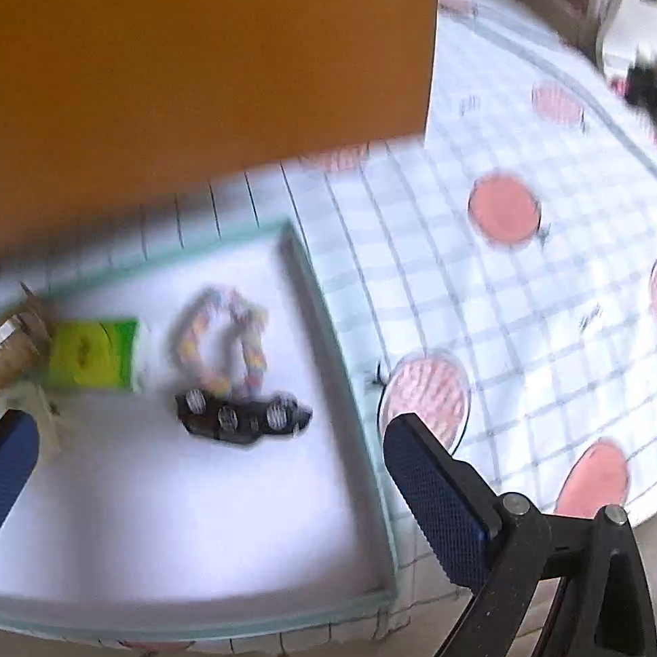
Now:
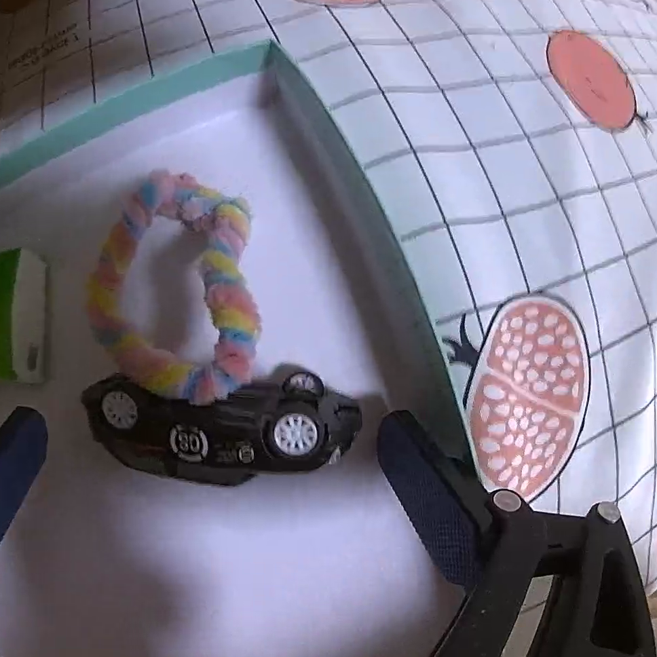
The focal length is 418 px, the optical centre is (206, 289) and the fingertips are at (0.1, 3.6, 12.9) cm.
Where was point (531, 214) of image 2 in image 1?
[434, 310]
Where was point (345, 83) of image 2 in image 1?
[328, 235]
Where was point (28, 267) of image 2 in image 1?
[143, 329]
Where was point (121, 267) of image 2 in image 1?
[200, 334]
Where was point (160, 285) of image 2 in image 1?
[221, 345]
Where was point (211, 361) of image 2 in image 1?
[243, 382]
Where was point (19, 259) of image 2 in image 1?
[138, 325]
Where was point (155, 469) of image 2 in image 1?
[207, 434]
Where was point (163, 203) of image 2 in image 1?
[224, 305]
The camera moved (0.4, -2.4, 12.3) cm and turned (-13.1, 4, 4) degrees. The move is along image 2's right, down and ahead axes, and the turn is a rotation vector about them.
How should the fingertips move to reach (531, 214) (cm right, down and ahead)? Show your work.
Same point in image 1: (434, 310)
Lens distortion: too large to triangulate
Estimated depth: about 11.9 cm
Right of the camera: about 12.1 cm
Down from the camera: about -2.8 cm
Offset = (right, down, depth) - fingertips = (12.1, -2.8, 11.9) - (0.1, 3.6, 12.9) = (12.0, -6.4, -1.0) cm
Is that point where the fingertips would close? no
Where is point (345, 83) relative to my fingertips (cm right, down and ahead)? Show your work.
Same point in image 1: (328, 235)
Lens distortion: too large to triangulate
Estimated depth: about 14.7 cm
Right of the camera: about 5.6 cm
Down from the camera: about -8.3 cm
Offset = (right, down, depth) - fingertips = (5.6, -8.3, 14.7) - (0.1, 3.6, 12.9) = (5.5, -11.9, 1.8) cm
Is that point where the fingertips would close? no
